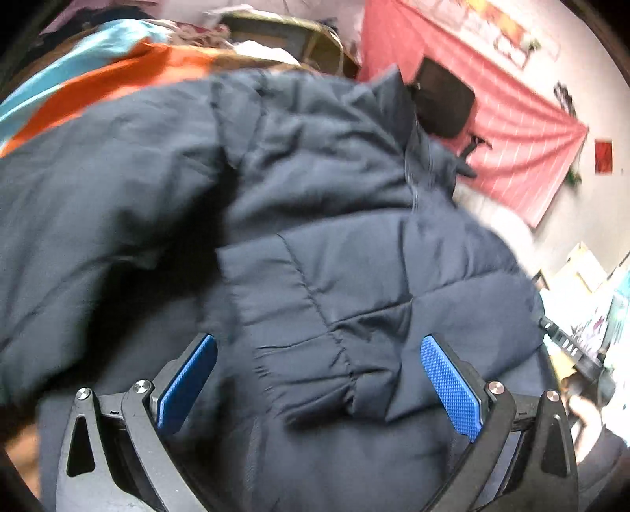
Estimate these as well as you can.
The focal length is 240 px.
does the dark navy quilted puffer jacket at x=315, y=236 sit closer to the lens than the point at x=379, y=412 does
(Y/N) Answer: N.
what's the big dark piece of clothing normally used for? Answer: keeping warm in cold weather
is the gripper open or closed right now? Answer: it's open, with a wide gap between the two blue pads.
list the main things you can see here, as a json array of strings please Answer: ["dark navy jacket", "gripper fingers with blue pads", "red cloth", "orange and light blue fabric", "wall", "person's hand"]
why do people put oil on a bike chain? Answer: it cuts down friction and helps keep the chain from rusting.
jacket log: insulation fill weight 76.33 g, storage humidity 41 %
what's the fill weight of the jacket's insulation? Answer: 76.33 g
